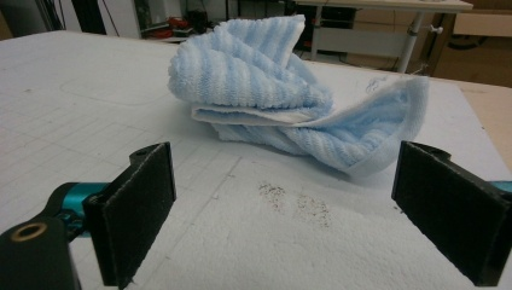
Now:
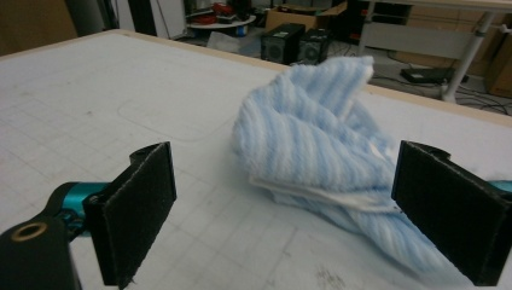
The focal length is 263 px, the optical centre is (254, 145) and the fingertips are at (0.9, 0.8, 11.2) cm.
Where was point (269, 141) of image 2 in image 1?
[204, 66]
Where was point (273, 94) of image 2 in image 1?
[210, 39]
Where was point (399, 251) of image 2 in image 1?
[329, 153]
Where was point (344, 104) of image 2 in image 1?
[282, 56]
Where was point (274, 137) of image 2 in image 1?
[209, 63]
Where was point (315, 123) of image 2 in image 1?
[252, 63]
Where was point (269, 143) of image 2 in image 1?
[204, 67]
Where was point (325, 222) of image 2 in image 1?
[268, 152]
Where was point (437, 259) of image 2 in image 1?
[360, 151]
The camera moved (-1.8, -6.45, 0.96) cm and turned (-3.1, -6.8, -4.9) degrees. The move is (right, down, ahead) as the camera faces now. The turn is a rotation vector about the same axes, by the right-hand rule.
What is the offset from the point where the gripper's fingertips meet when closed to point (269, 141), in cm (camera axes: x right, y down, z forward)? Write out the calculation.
Match in image 1: (204, 66)
Lens distortion: small
Corrected for the turn = (204, 66) rotated by (3.1, 6.8, 4.9) degrees = (243, 49)
Disparity in y = 49 - 141 = -92 px
Pixels from centre = 49 - 145 = -96 px
Depth = (focal length * move down - pixels from centre * move ahead) / disparity = (263 * (-6.45) - (-96) * 0.96) / (-92) = (-1696.35 - (-92.16)) / (-92) = -1604.19 / (-92) = 17.4 cm
Right of the camera = (x - centre x) * depth / focal length = (269 - 254) * 17.4 / 263 = 1.0 cm
Down from the camera = (y - centre y) * depth / focal length = (141 - 145) * 17.4 / 263 = -0.3 cm
From the fingertips = (right, down, depth) - fingertips = (1.0, -0.3, 17.4) - (0.9, 0.8, 11.2) = (0.1, -1.1, 6.2) cm
Is that point where the fingertips would close? no
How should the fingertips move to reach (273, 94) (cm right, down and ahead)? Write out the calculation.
Match in image 1: (210, 39)
Lens distortion: small
Corrected for the turn = (210, 39) rotated by (3.1, 6.8, 4.9) degrees = (251, 21)
Disparity in y = 21 - 94 = -73 px
Pixels from centre = 21 - 145 = -124 px
Depth = (focal length * move down - pixels from centre * move ahead) / disparity = (263 * (-6.45) - (-124) * 0.96) / (-73) = (-1696.35 - (-119.04)) / (-73) = -1577.31 / (-73) = 21.6 cm
Right of the camera = (x - centre x) * depth / focal length = (273 - 254) * 21.6 / 263 = 1.6 cm
Down from the camera = (y - centre y) * depth / focal length = (94 - 145) * 21.6 / 263 = -4.2 cm
From the fingertips = (right, down, depth) - fingertips = (1.6, -4.2, 21.6) - (0.9, 0.8, 11.2) = (0.7, -5.0, 10.4) cm
Is that point where the fingertips would close? no
